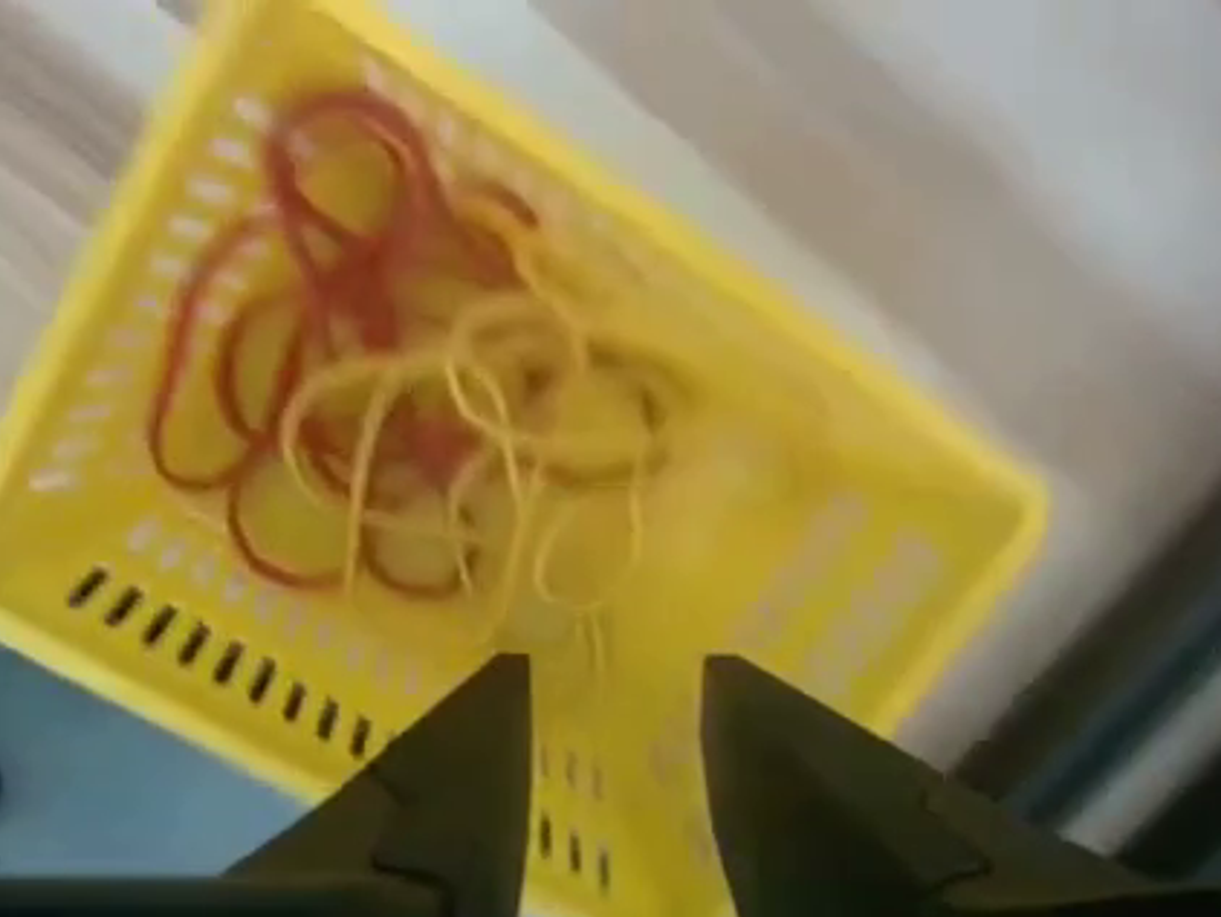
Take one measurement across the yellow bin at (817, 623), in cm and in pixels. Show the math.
Physical size ≈ 15.4 cm
Edge pixels: (80, 266), (913, 703)
Size in the image = sqrt((913 - 80)^2 + (703 - 266)^2) = 941 px
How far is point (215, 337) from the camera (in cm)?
18.2
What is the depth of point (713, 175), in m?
0.19
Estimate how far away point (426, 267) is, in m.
0.19
